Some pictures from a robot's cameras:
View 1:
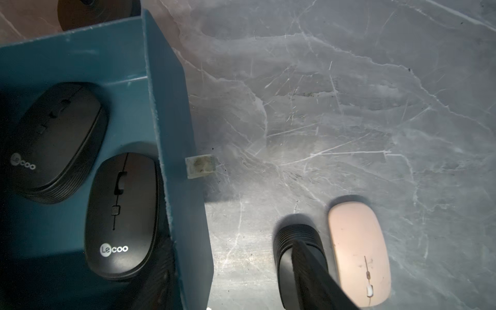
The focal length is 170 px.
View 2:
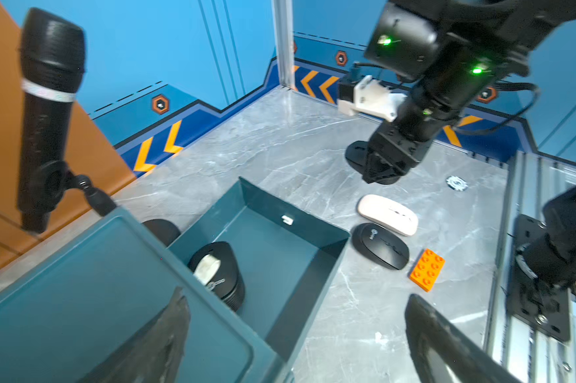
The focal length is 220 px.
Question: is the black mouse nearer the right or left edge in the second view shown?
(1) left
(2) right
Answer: 2

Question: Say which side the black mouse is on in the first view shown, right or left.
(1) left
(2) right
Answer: 1

